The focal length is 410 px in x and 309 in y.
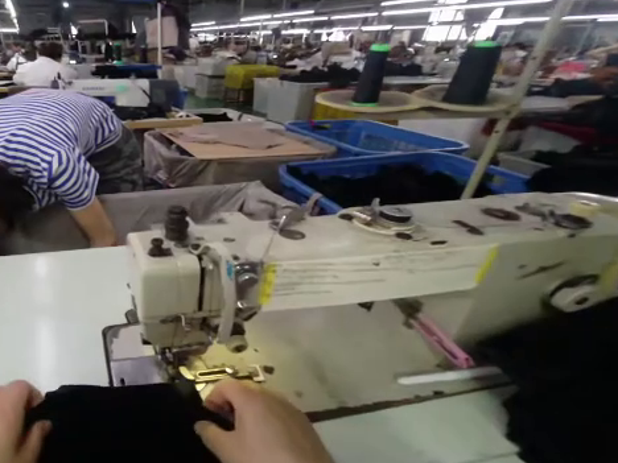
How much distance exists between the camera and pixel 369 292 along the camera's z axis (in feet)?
1.316

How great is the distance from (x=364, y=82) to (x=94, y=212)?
23.60 inches

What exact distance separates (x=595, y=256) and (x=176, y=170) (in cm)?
115.6

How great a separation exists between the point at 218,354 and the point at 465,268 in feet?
0.887

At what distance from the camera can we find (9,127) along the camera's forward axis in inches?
25.12

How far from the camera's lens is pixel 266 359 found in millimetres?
481

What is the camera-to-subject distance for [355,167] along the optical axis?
1509 millimetres

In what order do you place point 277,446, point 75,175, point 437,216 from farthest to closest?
point 75,175 → point 437,216 → point 277,446

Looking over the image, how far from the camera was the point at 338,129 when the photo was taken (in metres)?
2.258

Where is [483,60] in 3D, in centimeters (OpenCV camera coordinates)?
(23.4, -32.6, 68.2)

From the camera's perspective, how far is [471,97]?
2.344 ft

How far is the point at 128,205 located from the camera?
3.172ft

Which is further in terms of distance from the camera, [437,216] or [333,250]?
[437,216]

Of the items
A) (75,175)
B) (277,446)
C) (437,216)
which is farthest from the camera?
(75,175)

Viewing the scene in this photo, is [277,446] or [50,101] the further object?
[50,101]

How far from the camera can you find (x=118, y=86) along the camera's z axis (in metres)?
1.656

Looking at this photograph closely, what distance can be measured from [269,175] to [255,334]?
1.065 metres

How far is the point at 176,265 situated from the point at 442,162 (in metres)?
1.767

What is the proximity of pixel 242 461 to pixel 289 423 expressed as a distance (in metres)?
0.049

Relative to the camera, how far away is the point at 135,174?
109.9 centimetres

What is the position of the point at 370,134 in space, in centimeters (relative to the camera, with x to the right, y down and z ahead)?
(29.8, -67.3, 234.4)

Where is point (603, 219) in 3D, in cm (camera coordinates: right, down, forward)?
(25.8, -1.8, 50.2)
